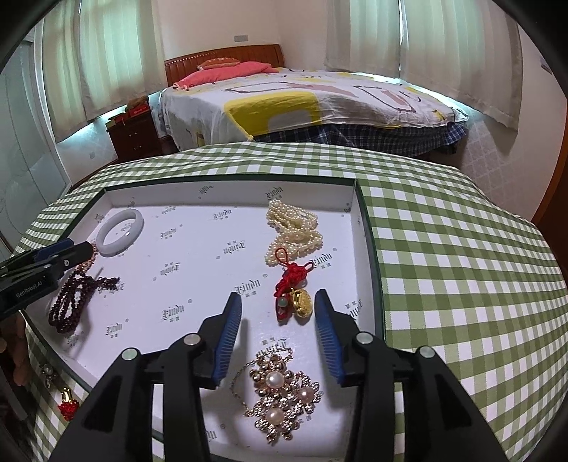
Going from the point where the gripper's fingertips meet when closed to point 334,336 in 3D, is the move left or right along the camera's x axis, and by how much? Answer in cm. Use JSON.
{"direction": "right", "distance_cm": 2.2}

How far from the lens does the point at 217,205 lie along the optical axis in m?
0.224

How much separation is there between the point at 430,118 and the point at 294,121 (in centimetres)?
74.9

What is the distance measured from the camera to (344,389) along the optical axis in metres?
0.101

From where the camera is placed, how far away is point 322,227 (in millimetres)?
191

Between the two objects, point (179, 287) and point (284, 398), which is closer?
point (284, 398)

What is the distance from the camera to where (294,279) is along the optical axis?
0.458 feet

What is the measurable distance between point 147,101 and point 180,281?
2201 mm

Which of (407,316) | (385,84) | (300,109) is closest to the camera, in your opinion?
(407,316)

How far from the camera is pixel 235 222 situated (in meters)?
0.203

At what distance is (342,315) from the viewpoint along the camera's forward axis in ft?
0.304

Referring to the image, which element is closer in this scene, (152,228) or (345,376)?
(345,376)

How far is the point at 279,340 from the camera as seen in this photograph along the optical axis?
12.6 cm

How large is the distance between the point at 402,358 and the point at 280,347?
77mm

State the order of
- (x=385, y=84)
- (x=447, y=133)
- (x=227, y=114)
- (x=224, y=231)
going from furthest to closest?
(x=385, y=84) > (x=447, y=133) > (x=227, y=114) > (x=224, y=231)

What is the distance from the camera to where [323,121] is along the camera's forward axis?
1.455ft

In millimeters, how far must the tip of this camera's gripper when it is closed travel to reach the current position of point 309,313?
23

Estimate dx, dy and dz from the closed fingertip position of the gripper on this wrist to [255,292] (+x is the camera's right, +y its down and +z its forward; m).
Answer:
(-0.017, -0.003, 0.022)

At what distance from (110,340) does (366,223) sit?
218 millimetres

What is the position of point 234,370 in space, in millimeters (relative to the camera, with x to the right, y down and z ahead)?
(-25, 76, 114)

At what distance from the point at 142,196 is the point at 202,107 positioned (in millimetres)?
356

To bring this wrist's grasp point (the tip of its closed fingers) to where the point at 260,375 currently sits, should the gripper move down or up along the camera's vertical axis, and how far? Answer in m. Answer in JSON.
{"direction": "down", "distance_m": 0.030}

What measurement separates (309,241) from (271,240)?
0.033 m

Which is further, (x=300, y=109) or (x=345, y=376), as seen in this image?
(x=300, y=109)

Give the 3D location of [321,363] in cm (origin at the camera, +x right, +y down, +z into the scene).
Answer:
(2.7, 7.1, 11.4)

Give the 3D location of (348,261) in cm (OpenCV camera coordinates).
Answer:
(5.6, 1.3, 16.4)

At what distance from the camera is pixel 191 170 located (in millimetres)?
287
